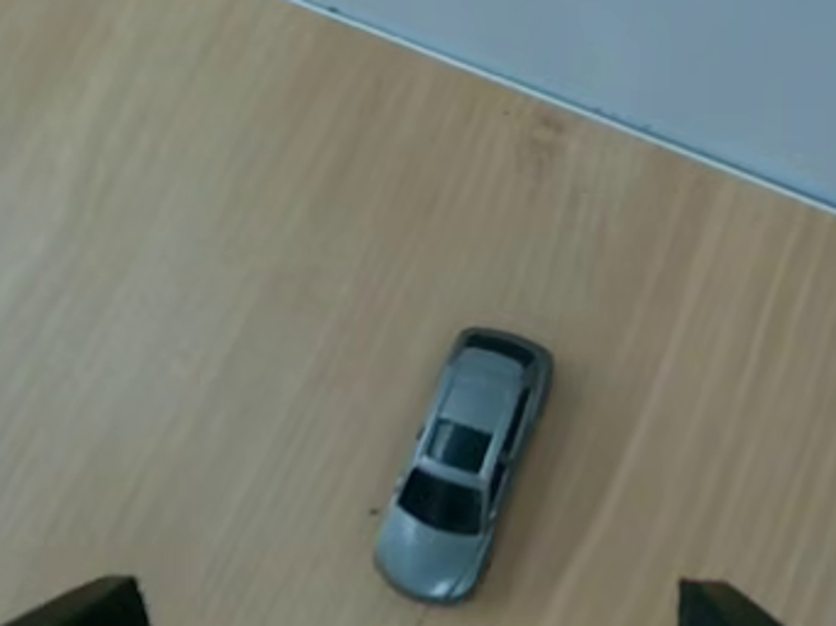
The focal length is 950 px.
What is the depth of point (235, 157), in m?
0.263
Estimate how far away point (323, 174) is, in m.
0.260
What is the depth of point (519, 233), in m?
0.253
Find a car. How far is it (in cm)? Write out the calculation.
Location: (460, 500)
Endpoints: (414, 598), (509, 334)
Span in the image = √((509 - 414)² + (598 - 334)²) = 281 px
Real span ≈ 6.6 cm
Distance from the camera = focal length · real span / span in the image = 950 · 6.6 / 281 = 22.3 cm
